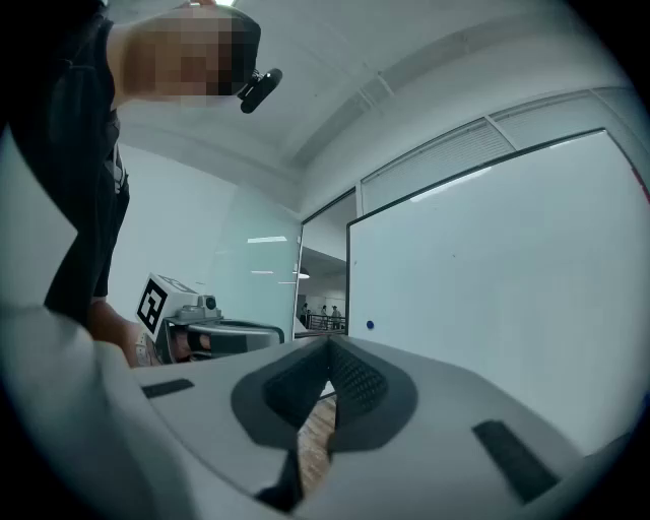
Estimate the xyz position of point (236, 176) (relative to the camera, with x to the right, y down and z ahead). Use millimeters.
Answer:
(-1211, -1117, 1739)

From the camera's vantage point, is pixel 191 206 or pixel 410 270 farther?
pixel 191 206

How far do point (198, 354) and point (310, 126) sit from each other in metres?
2.408

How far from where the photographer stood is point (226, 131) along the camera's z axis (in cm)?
161.2

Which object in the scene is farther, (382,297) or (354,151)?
(354,151)

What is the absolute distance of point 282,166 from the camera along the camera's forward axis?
7.184 ft

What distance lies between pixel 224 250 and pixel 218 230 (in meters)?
0.293

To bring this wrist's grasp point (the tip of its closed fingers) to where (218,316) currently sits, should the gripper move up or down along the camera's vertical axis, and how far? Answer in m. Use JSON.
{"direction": "down", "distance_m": 0.030}

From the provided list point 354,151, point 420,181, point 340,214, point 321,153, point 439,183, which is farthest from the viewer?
point 340,214

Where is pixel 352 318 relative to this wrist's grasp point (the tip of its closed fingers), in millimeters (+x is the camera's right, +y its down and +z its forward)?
(118, 194, 504)

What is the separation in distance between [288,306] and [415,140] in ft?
6.387

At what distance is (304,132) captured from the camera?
1.731 meters

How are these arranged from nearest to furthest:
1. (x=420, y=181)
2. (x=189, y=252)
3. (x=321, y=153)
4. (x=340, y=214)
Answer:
(x=420, y=181)
(x=189, y=252)
(x=321, y=153)
(x=340, y=214)

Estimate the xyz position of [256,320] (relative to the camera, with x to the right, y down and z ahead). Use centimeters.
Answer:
(-66.3, 58.1, 132.6)

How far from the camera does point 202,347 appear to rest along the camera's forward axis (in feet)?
0.424

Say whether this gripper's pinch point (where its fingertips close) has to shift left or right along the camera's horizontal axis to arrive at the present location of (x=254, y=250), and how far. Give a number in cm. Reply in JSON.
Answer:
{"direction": "left", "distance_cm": 67.9}

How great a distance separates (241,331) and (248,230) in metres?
1.419

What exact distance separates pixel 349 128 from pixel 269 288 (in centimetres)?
226.8

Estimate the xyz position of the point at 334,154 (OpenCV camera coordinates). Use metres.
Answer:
(0.109, -1.372, 1.784)

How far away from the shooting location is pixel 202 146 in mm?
1418

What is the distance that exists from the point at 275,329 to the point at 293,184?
260.2 cm

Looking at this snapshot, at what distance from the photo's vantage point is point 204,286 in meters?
1.121

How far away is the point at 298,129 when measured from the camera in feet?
5.682

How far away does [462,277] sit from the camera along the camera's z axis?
1.144 feet

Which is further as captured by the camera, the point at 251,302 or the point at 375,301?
the point at 251,302

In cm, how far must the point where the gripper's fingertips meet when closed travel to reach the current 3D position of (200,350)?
14.5

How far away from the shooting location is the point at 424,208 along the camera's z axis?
1.581 feet
